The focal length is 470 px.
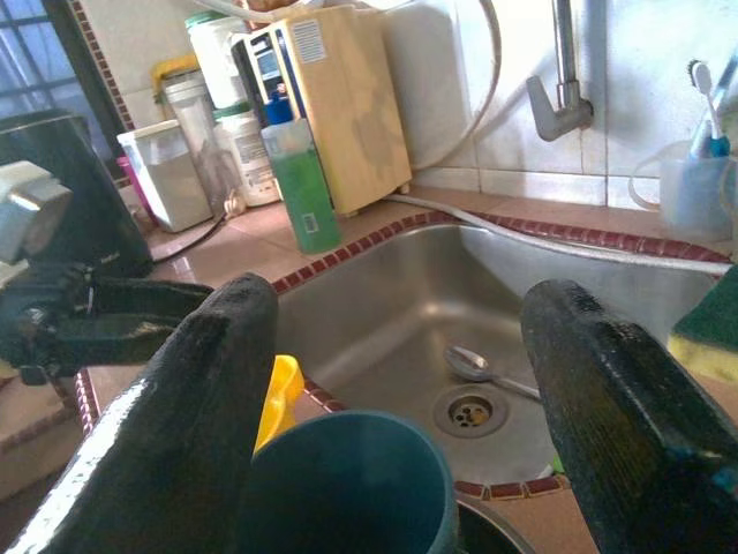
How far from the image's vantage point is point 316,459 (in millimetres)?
194

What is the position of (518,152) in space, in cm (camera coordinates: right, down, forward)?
(19.6, -15.8, 61.0)

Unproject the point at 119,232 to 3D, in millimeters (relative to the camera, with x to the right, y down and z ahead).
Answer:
(-368, -59, 680)

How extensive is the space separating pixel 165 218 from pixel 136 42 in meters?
0.42

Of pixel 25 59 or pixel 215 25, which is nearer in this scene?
pixel 215 25

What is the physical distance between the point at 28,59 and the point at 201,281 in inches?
31.05

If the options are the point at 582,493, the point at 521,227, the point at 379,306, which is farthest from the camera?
the point at 379,306

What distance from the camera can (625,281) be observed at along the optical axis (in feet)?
1.51

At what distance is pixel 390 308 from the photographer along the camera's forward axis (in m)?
0.67

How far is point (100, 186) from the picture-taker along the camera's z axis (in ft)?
2.18

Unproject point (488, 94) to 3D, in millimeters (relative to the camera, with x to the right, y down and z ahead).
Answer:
(146, -220, 570)

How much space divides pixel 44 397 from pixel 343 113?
0.59 m

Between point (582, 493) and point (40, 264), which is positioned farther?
point (40, 264)

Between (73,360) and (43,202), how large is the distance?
0.09 meters

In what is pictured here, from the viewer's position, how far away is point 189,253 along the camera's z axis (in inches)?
30.67

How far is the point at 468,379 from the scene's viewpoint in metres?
0.57

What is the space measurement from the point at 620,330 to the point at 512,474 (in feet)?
1.40

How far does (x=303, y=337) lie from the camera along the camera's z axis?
0.59 metres

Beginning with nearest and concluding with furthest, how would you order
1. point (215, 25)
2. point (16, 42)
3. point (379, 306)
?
point (379, 306), point (215, 25), point (16, 42)

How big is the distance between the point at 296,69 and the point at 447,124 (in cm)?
23.0

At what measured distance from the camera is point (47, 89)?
1038 millimetres

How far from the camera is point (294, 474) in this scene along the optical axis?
191 millimetres

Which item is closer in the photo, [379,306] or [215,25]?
[379,306]
